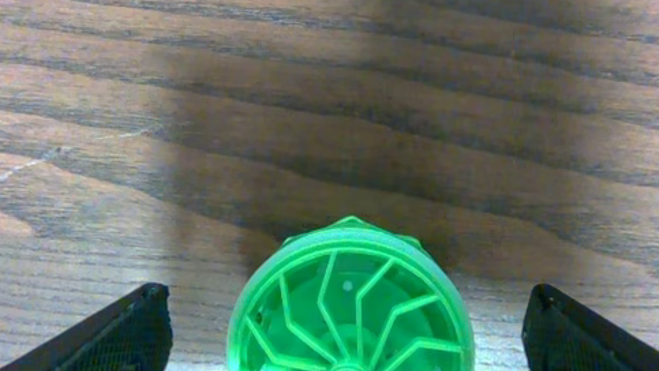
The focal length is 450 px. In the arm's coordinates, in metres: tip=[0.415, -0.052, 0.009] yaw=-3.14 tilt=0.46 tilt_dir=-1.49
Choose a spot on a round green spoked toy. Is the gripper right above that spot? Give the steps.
Round green spoked toy: pixel (351, 332)
Going straight down, the gripper lands at: (336, 309)
Error right in the image ≈ 0.003 m
Error up in the image ≈ 0.000 m
Image right, in the arm's axes = (cos(yaw), sin(yaw)) = (cos(-3.14), sin(-3.14)) = (-1.000, -0.002)
Image up, in the arm's axes = (-sin(yaw), cos(yaw)) = (0.002, -1.000)
Move = error right · image right + error up · image up = 0.003 · (-1.000, -0.002) + 0.000 · (0.002, -1.000) = (-0.003, 0.000) m
Goal = tip + move = (0.415, -0.052) + (-0.003, 0.000) = (0.412, -0.052) m
Distance to move = √((-0.003)² + 0.000²) = 0.003 m
Lined up (within 0.02 m)? 0.003 < 0.02, so yes
